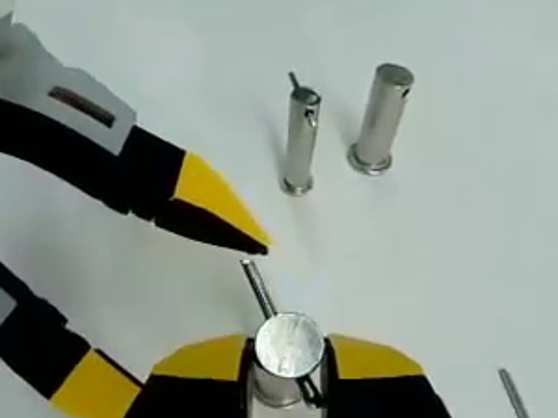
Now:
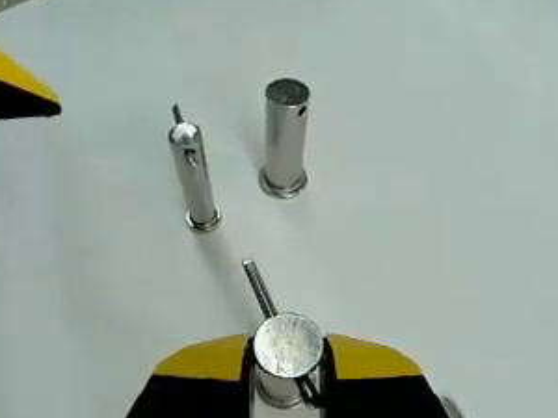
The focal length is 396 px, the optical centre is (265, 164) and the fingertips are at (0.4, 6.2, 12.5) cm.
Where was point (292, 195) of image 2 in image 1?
[377, 174]
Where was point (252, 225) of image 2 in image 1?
[337, 197]
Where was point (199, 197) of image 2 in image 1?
[298, 162]
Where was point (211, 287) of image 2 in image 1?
[299, 247]
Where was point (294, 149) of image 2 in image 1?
[388, 130]
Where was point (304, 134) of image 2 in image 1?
[399, 117]
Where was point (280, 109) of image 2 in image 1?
[388, 89]
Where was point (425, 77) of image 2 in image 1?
[491, 88]
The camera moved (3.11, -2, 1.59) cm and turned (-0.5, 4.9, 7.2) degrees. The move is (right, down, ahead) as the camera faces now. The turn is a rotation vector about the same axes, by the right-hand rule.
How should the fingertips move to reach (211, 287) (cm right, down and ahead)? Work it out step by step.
In image 1: (299, 247)
Lens distortion: small
Corrected for the turn = (299, 247) rotated by (0.5, -4.9, -7.2) degrees = (275, 240)
Shift in x = 275 - 211 = 64 px
Pixels from centre = 275 - 265 = 10 px
Depth = (focal length * move right - pixels from centre * move ahead) / shift = (396 * 3.11 - 10 * 1.59) / 64 = (1231.56 - 15.9) / 64 = 1215.66 / 64 = 19.0 cm
Right of the camera ~ -2.7 cm
Down from the camera ~ 6.1 cm
Offset = (right, down, depth) - fingertips = (-2.7, 6.1, 19.0) - (0.4, 6.2, 12.5) = (-3.1, -0.1, 6.5) cm
Would closing now pinch that exact spot? no
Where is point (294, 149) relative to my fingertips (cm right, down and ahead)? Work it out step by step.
In image 1: (388, 130)
Lens distortion: too large to triangulate
Depth ~ 19.1 cm
Right of the camera = (x - centre x) * depth / focal length = (294 - 265) * 19.1 / 396 = 1.4 cm
Down from the camera = (y - centre y) * depth / focal length = (149 - 164) * 19.1 / 396 = -0.7 cm
Offset = (right, down, depth) - fingertips = (1.4, -0.7, 19.1) - (0.4, 6.2, 12.5) = (1.0, -6.9, 6.6) cm
Would closing now pinch that exact spot? no
